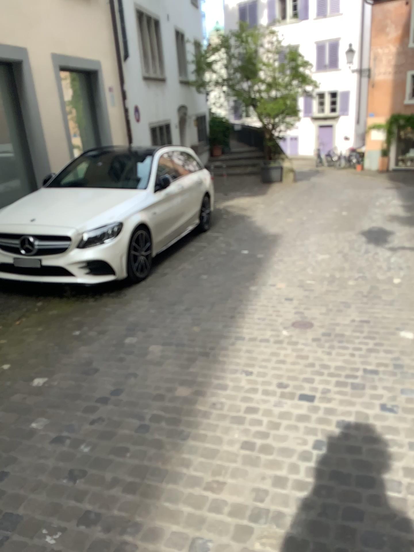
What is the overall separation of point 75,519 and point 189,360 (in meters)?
1.46

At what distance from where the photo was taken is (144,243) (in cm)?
498

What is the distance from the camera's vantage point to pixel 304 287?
4641mm

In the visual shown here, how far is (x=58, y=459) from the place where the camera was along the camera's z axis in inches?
90.6

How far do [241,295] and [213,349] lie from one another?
3.88ft

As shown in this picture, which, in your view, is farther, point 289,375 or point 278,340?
point 278,340

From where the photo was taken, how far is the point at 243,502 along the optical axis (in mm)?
1948

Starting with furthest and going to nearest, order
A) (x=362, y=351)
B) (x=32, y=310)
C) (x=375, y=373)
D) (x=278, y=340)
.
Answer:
(x=32, y=310), (x=278, y=340), (x=362, y=351), (x=375, y=373)

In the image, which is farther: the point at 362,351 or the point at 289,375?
the point at 362,351

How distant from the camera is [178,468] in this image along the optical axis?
2184mm

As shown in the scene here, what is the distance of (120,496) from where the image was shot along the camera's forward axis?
204 cm

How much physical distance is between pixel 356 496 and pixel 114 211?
12.3 feet

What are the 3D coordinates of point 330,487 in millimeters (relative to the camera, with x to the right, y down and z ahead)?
(544, 954, 1999)

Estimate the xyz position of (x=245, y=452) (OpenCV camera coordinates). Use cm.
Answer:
(20, 91, 225)

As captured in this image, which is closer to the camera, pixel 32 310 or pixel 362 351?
pixel 362 351

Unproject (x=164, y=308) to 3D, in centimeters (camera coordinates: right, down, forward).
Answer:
(-40, 36, 429)

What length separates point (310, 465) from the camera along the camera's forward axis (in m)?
2.14

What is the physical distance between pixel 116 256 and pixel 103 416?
2278 mm

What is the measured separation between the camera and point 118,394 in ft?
9.39

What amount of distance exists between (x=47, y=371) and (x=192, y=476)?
1.56 meters

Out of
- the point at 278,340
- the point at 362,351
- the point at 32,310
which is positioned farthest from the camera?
the point at 32,310

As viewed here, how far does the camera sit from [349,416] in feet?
8.17

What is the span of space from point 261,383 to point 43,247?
9.03 ft
